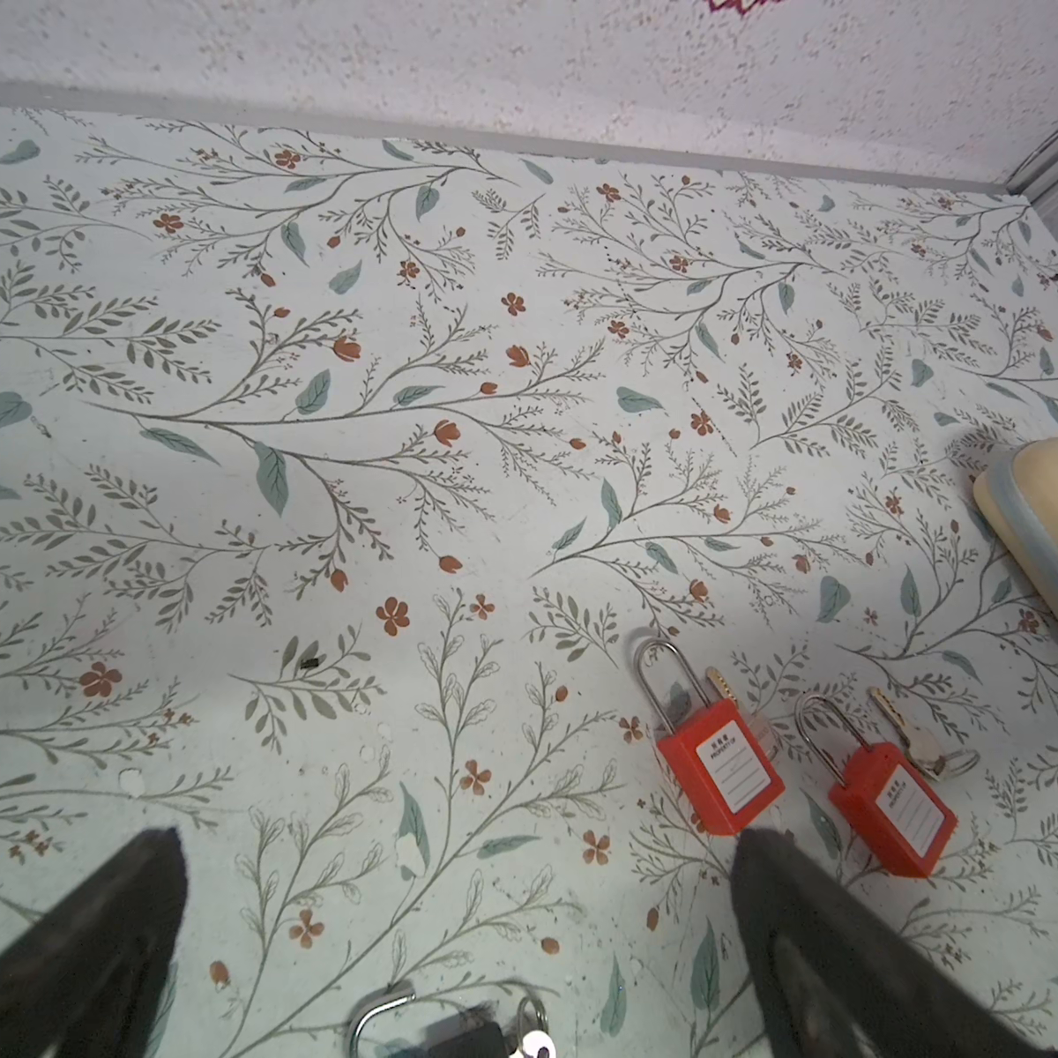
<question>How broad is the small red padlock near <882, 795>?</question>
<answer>4.3 centimetres</answer>
